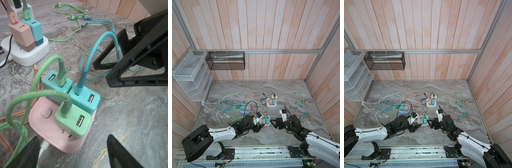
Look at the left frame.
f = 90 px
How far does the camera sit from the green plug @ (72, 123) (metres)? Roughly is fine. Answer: 0.10 m.
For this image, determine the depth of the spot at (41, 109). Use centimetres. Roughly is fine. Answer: 15 cm.
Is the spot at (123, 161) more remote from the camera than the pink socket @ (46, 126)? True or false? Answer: False.
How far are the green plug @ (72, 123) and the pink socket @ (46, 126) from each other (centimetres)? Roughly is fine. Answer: 6 cm.
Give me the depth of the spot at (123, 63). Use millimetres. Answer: 107 mm.
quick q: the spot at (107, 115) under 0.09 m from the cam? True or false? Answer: False.
